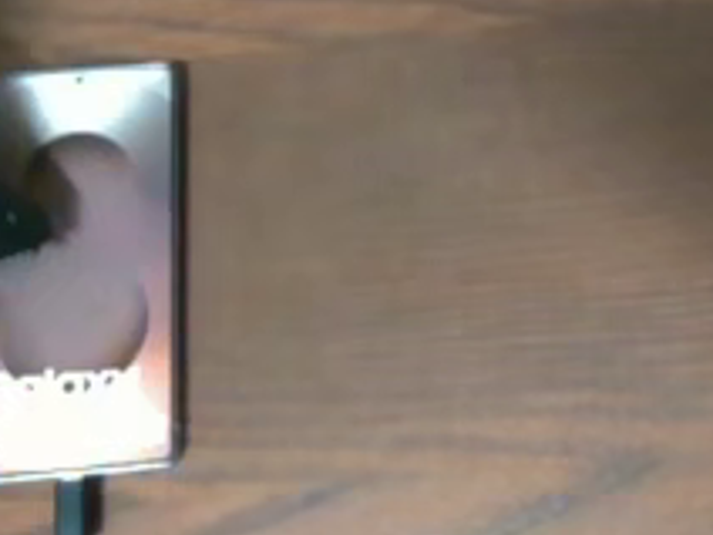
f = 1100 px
In the comparison between the point at (72, 5) and the point at (385, 230), the closer to the camera is the point at (385, 230).
The point at (267, 196) is at a depth of 17.6 inches.
From the viewpoint of this photo, the point at (15, 311) is 17.7 inches away.
The depth at the point at (79, 402) is 17.1 inches.
From the point at (15, 311) to the point at (95, 509) it is 3.3 inches.
Measured from the camera, the point at (479, 321) is 16.2 inches away.
The z-distance from the camera to the point at (95, 509) is 16.9 inches.
The distance separating the point at (385, 230) and the point at (72, 5) is roughly 7.0 inches.
